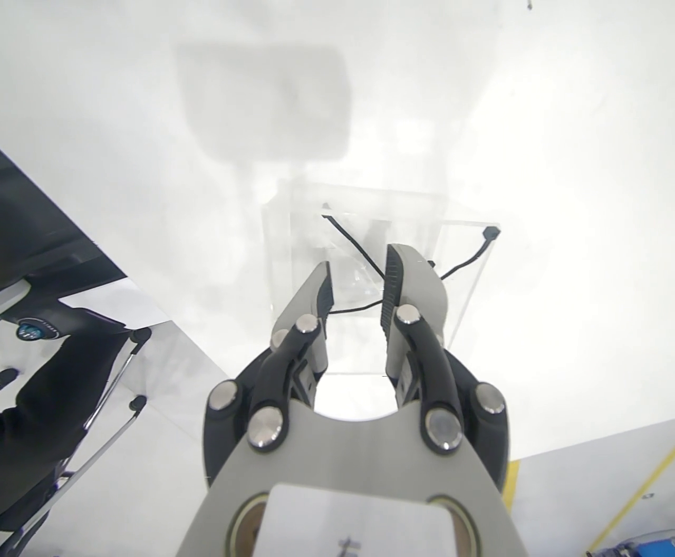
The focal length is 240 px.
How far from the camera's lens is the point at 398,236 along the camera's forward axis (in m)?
0.145

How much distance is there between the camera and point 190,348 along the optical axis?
103.9 centimetres

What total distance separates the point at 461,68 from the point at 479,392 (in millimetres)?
130

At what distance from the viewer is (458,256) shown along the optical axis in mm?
154

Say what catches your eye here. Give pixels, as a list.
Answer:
- clear box [469, 275]

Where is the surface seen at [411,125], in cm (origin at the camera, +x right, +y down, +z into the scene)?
(2.6, -6.6, 11.5)

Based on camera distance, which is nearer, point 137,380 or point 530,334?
point 530,334

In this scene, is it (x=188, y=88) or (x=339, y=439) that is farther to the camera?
(x=188, y=88)

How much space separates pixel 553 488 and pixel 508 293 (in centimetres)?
316.3

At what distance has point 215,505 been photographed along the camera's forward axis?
4.8 centimetres

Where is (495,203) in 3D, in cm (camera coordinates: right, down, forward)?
(8.1, -3.4, 13.8)

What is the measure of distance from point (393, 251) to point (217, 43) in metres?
0.113

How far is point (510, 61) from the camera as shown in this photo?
0.105 meters

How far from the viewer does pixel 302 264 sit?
0.491 ft

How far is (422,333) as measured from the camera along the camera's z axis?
79 millimetres

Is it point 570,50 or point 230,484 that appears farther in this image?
point 570,50

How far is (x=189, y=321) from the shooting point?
0.167 m

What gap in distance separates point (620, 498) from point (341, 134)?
4134 millimetres
